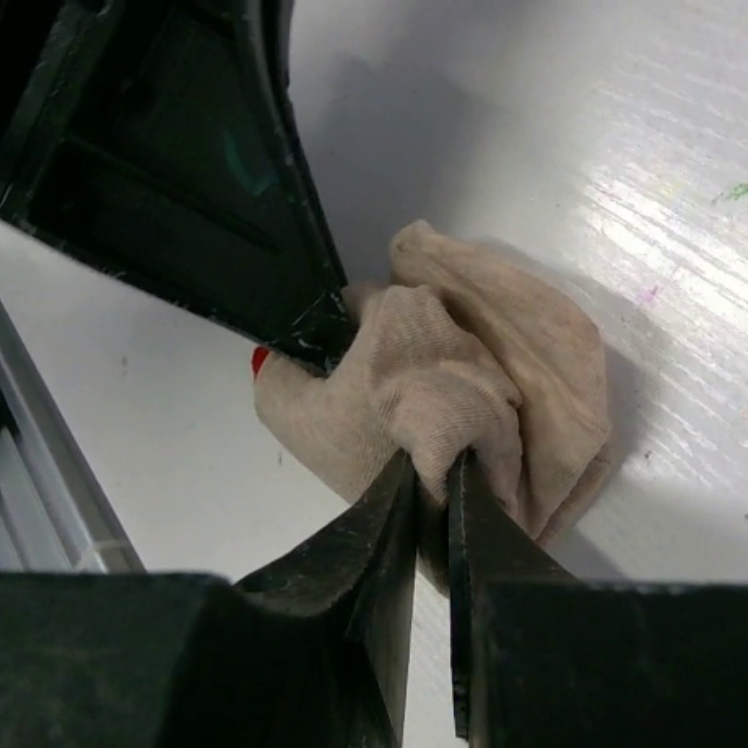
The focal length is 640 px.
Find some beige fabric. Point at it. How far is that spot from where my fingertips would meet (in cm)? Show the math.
Where the fingertips would meet: at (436, 466), depth ≈ 14.9 cm
Beige fabric: at (469, 356), depth ≈ 15.1 cm
Forward = object depth - fingertip depth = 15.1 - 14.9 = 0.2 cm
Right of the fingertips ≈ 0.8 cm
Down from the fingertips ≈ -2.5 cm
Straight-line distance = √(forward² + right² + down²) = √(0.2² + 0.8² + (-2.5)²) = 2.6 cm
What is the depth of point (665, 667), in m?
0.031
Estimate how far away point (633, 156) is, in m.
0.159
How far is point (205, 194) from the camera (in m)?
0.148
